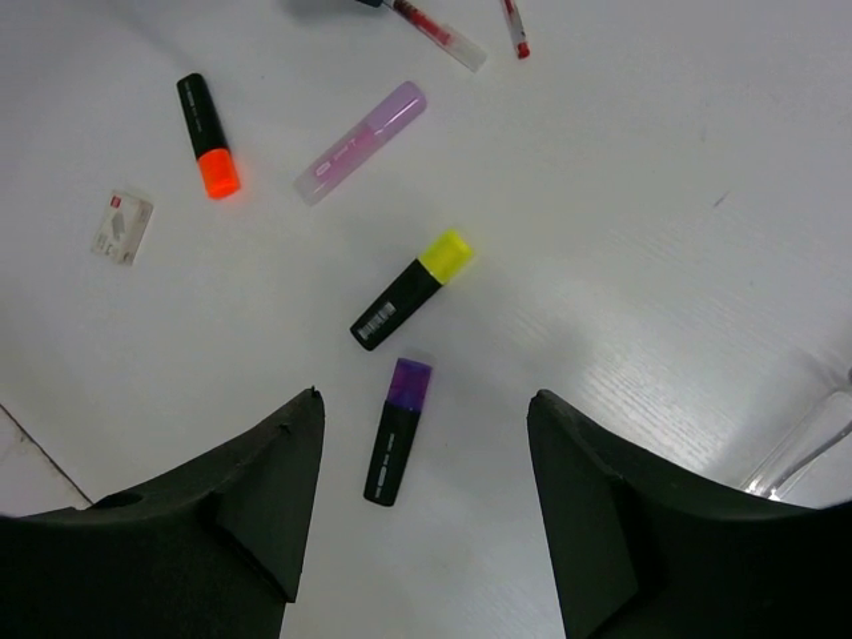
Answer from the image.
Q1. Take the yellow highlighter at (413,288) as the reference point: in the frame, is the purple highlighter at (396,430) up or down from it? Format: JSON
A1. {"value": "down"}

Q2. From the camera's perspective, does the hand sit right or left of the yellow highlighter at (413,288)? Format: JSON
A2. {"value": "right"}

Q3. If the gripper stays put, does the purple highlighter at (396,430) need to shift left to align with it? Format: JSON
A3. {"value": false}

